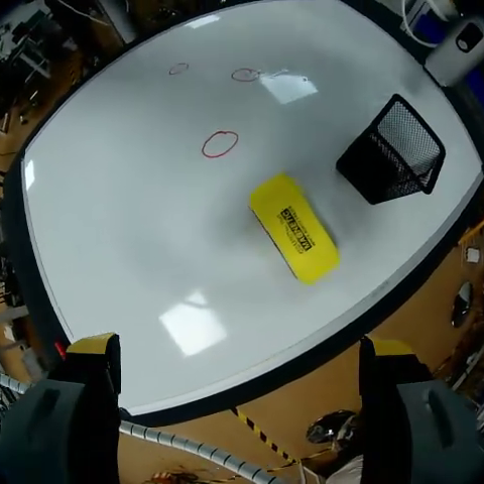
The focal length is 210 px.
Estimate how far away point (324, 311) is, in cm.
22.6
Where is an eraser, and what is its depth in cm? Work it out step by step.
Location: (292, 243)
Endpoints: (265, 181), (325, 275)
Size in the image = √((325 − 265)² + (275 − 181)²) = 112 px
Actual size ≈ 11.1 cm
Depth = focal length × actual size / size in the image = 210 × 11.1 / 112 = 20.8 cm
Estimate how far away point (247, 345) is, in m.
0.23
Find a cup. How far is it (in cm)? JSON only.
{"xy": [389, 150], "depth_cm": 12.8}
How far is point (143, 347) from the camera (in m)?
0.24
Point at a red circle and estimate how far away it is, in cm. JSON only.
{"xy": [220, 144], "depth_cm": 23.0}
